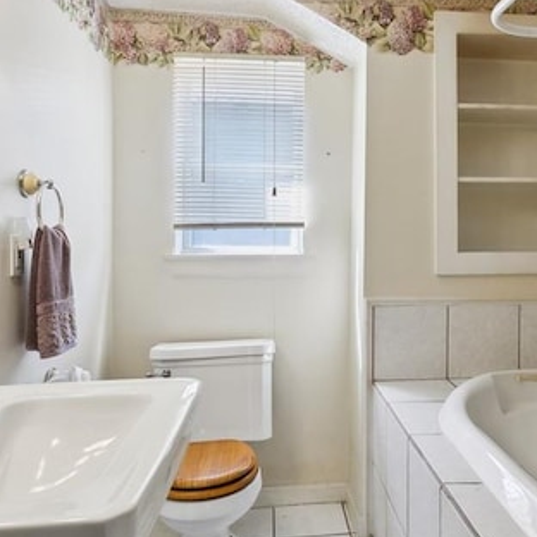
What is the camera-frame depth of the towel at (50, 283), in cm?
135.8
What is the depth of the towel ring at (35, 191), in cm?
140.7
